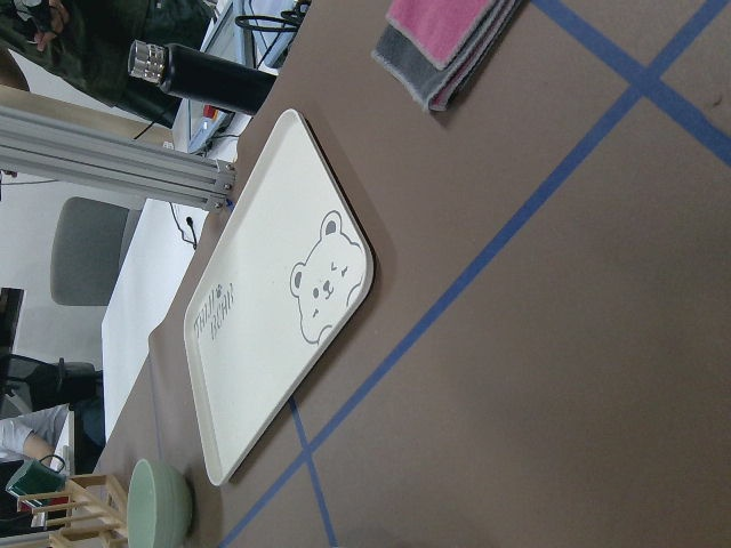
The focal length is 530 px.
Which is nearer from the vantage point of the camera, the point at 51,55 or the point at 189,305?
the point at 189,305

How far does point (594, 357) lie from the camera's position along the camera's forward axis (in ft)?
0.89

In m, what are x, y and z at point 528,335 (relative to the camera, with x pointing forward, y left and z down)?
(0.306, -0.094, 0.037)

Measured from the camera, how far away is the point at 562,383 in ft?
0.94

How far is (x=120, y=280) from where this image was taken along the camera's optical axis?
1656mm

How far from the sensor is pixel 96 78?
4.977ft

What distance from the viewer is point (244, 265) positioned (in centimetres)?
63.6

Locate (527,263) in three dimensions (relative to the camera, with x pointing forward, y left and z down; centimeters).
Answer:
(31.2, -9.6, -0.5)

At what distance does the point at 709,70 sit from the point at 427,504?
297 millimetres

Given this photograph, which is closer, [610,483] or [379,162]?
[610,483]

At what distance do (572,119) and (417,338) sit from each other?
0.580ft

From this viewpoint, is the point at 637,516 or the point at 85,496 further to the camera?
the point at 85,496

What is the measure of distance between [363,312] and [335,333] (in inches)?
1.34

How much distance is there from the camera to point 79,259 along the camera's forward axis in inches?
83.18

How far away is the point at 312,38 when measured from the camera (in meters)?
0.57

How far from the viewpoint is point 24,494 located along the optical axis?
91.7 centimetres

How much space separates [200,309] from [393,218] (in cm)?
42.3

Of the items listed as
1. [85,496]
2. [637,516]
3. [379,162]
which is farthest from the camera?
[85,496]

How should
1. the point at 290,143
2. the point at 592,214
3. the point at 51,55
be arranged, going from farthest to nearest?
the point at 51,55 > the point at 290,143 > the point at 592,214

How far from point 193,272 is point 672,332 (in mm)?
672

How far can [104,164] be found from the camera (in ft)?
2.00

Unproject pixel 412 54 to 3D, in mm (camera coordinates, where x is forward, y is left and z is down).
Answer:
(402, -36, -167)

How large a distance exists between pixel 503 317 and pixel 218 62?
2.124 ft
